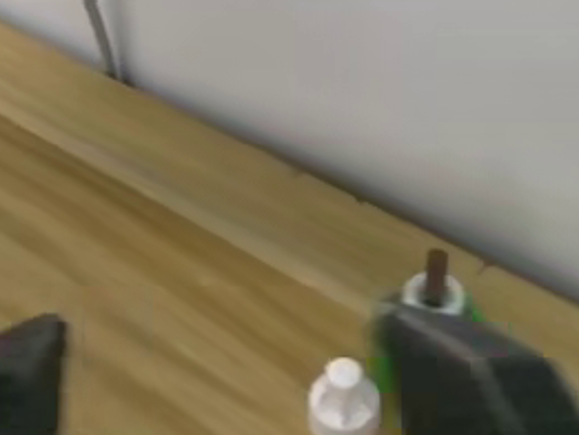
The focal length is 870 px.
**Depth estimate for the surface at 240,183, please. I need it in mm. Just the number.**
440

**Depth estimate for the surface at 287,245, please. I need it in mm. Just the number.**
417

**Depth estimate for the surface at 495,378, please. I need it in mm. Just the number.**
78

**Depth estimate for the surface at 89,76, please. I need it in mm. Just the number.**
488

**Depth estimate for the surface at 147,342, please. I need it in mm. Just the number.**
386

